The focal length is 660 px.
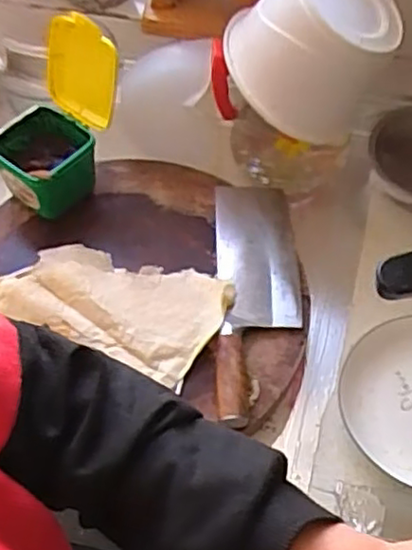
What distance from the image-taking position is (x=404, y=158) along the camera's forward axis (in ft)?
2.874

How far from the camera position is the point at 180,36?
0.871 meters

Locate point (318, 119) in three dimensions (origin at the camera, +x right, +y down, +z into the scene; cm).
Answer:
(12.0, -15.9, 73.9)

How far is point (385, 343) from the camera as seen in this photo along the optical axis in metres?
0.737

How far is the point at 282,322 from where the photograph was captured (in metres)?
0.717

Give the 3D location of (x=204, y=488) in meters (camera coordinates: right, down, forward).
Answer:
(-0.001, 0.113, 0.335)

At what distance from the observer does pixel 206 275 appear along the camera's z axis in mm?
748

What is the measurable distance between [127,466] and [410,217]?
0.629 meters

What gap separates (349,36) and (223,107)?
180 millimetres

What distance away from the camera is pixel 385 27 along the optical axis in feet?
2.378

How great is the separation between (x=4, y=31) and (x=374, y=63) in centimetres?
52.0

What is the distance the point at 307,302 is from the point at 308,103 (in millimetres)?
210

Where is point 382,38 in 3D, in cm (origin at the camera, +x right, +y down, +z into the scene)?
(17.8, -23.2, 71.5)

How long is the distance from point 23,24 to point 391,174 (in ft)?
1.715

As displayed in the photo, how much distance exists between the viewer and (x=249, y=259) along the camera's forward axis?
30.13 inches

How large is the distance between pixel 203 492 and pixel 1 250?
525mm

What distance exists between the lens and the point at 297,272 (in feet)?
2.525

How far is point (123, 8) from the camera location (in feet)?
2.981
